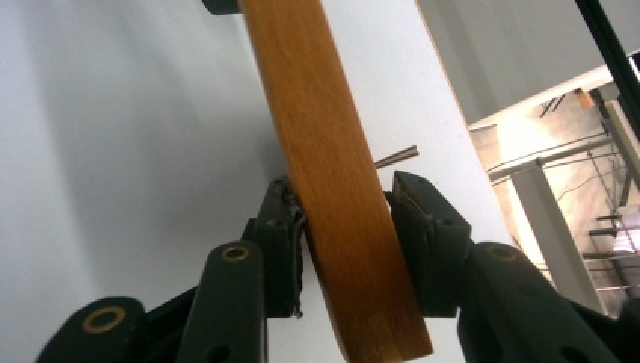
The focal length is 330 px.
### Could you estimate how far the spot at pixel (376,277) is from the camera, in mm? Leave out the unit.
84

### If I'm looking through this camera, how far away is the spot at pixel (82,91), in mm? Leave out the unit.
158

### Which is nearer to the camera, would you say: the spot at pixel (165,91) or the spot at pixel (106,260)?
spot at pixel (106,260)

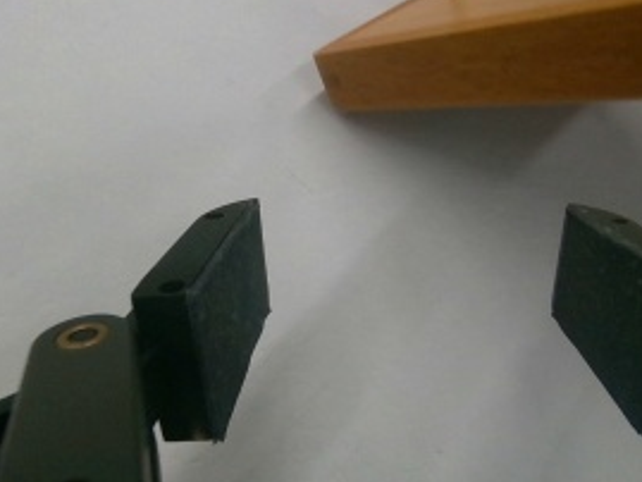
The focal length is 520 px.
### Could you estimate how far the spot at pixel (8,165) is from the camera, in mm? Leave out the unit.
157

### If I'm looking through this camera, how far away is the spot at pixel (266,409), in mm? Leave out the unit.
126

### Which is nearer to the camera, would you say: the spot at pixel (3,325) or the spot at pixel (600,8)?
spot at pixel (600,8)

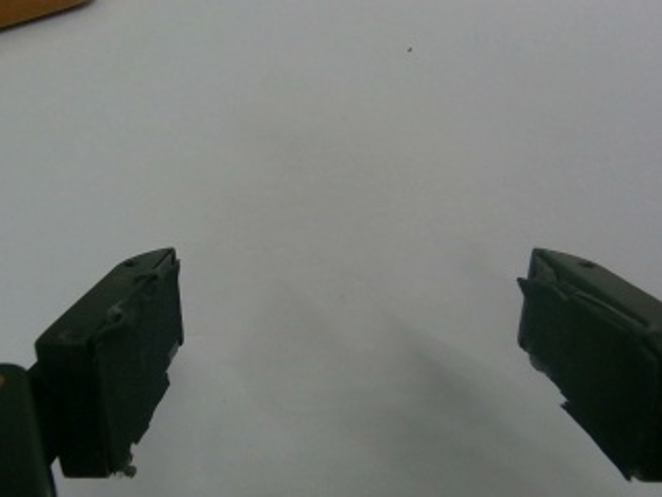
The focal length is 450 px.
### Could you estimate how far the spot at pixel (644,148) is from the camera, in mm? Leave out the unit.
178

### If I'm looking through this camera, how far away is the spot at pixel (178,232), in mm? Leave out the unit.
140

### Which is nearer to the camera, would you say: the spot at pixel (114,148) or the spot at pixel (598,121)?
spot at pixel (114,148)

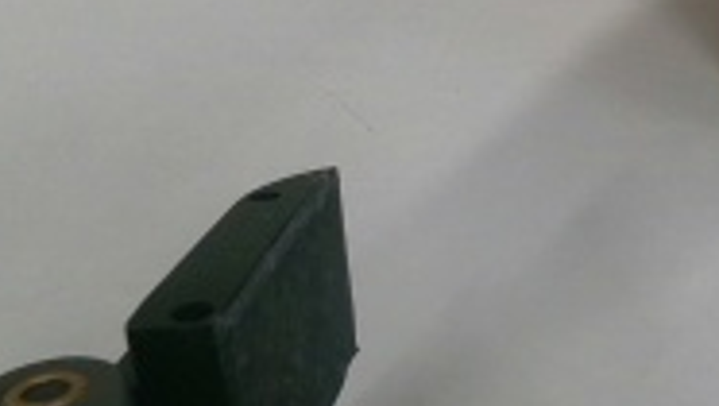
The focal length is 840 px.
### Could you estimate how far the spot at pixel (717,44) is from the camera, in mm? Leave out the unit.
174

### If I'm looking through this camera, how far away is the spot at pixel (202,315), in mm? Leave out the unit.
75

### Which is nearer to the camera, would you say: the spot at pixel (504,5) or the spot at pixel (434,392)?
spot at pixel (434,392)

